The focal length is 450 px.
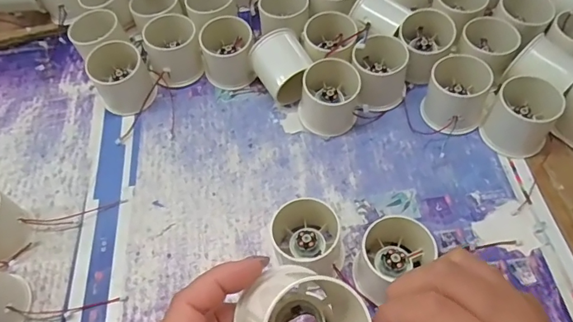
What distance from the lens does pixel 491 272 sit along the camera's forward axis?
0.225 m

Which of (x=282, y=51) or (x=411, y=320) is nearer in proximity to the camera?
(x=411, y=320)

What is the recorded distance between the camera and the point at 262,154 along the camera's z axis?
0.423 meters

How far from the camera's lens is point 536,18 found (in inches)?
17.18

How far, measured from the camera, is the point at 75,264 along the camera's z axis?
0.376 metres

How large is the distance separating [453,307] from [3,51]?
557mm

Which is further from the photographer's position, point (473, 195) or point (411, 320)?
point (473, 195)

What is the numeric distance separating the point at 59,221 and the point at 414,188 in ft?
1.030

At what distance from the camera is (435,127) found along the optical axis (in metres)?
0.421

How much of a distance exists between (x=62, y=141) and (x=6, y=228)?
0.333 feet

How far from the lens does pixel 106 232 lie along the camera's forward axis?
1.277 ft

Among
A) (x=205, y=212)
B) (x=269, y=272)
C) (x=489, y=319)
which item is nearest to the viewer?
(x=489, y=319)

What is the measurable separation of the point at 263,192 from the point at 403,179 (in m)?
0.124

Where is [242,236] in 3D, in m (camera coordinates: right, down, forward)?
(-0.037, 0.064, 0.378)

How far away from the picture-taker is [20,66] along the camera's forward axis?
51.4cm

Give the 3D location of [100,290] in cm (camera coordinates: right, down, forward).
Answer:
(-14.9, 10.4, 35.9)

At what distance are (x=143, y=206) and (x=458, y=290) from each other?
28.1 cm

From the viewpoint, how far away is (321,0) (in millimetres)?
457

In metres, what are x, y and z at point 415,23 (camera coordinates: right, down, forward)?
(0.130, -0.139, 0.453)

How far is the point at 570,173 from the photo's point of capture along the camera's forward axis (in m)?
0.388

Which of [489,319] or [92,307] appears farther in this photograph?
[92,307]

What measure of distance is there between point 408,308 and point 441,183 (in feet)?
0.668

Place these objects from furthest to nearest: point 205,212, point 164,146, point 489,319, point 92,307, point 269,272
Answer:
1. point 164,146
2. point 205,212
3. point 92,307
4. point 269,272
5. point 489,319
